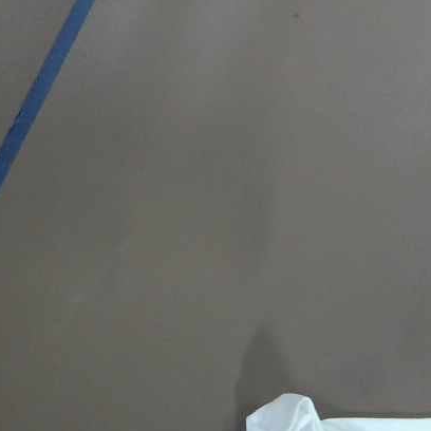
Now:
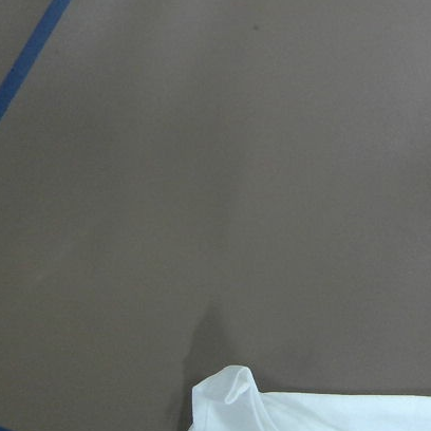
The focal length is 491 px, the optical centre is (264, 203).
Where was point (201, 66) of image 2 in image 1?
[238, 61]
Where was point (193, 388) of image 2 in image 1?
[247, 417]
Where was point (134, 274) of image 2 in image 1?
[177, 293]
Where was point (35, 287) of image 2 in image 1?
[73, 311]
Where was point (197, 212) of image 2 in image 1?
[241, 223]
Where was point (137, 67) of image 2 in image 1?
[170, 66]
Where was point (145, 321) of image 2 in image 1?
[191, 344]
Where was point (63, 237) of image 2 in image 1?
[100, 255]
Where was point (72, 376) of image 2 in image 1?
[116, 406]
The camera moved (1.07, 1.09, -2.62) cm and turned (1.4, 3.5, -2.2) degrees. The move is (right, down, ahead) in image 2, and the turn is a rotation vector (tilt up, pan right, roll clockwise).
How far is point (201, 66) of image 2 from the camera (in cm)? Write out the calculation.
Match in image 1: (238, 61)
Lens distortion: small
With the camera's turn undone = (238, 61) rotated by (-1.4, -3.5, 2.2) degrees = (213, 72)
Parallax in x = 213 − 201 = 12 px
Pixels from centre = 213 − 264 = -51 px
Depth = (focal length × move right − pixels from centre × move ahead) / parallax = (491 × 1.07 − (-51) × (-2.62)) / 12 = (525.37 − 133.62) / 12 = 391.75 / 12 = 32.6 cm
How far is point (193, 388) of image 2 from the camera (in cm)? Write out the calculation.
Match in image 1: (247, 417)
Lens distortion: small
With the camera's turn undone = (247, 417) rotated by (-1.4, -3.5, 2.2) degrees = (208, 431)
Parallax in y = 431 − 388 = 43 px
Pixels from centre = 431 − 203 = 228 px
Depth = (focal length × move down − pixels from centre × move ahead) / parallax = (491 × 1.09 − 228 × (-2.62)) / 43 = (535.19 − (-597.36)) / 43 = 1132.55 / 43 = 26.3 cm
